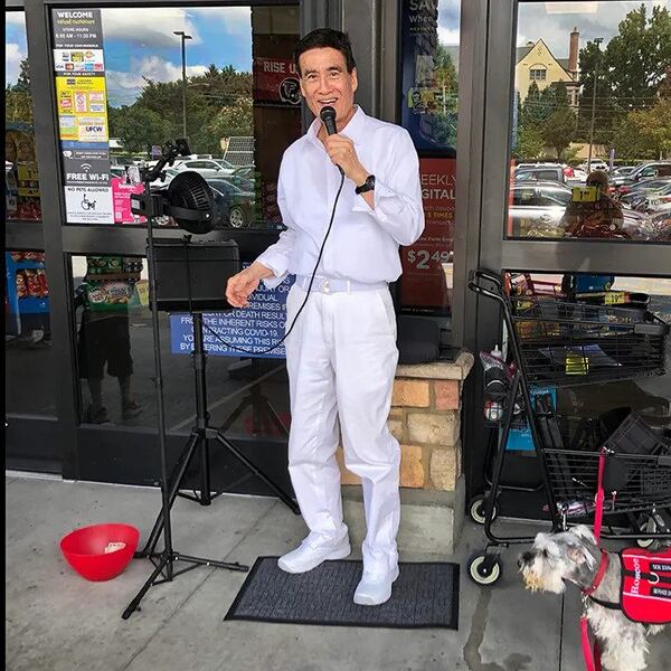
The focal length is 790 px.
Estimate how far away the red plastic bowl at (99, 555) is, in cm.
309.2
